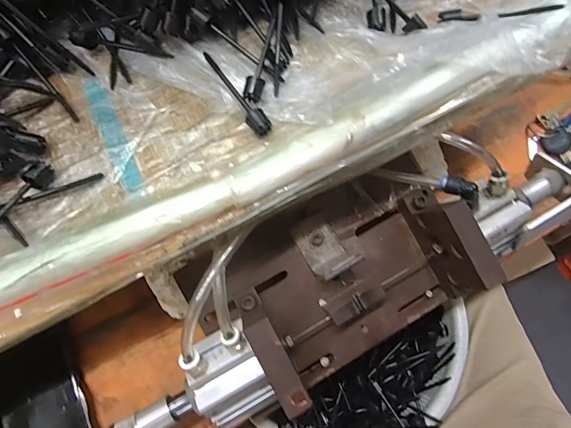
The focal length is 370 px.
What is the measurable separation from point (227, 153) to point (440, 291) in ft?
0.791

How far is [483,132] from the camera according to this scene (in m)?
0.426

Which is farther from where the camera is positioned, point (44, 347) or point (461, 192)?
point (44, 347)

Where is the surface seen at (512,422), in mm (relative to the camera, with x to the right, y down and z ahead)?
(267, 245, 429)

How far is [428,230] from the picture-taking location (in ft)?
1.036

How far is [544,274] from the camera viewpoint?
99.7 cm

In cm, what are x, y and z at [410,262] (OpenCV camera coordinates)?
(11.7, 4.5, 34.4)

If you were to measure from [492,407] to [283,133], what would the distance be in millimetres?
426

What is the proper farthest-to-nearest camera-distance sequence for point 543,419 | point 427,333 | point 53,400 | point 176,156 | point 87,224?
point 427,333 → point 543,419 → point 53,400 → point 176,156 → point 87,224

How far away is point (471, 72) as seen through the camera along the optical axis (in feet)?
0.887

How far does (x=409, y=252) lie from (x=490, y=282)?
0.261 ft

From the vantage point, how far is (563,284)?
99.8 cm

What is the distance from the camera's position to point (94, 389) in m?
0.345

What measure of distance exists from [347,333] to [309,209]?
117 millimetres

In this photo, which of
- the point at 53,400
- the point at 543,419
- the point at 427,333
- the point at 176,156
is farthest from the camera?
the point at 427,333

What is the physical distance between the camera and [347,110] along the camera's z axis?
26.0cm

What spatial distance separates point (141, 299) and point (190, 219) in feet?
0.570

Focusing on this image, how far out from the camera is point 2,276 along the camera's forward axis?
231 millimetres

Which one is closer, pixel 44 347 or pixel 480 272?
pixel 480 272

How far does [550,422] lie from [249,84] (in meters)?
0.521

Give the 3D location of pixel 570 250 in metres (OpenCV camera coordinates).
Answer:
(0.825, 0.105, 1.057)

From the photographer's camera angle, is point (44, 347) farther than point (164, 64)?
Yes

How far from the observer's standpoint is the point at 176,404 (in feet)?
0.905
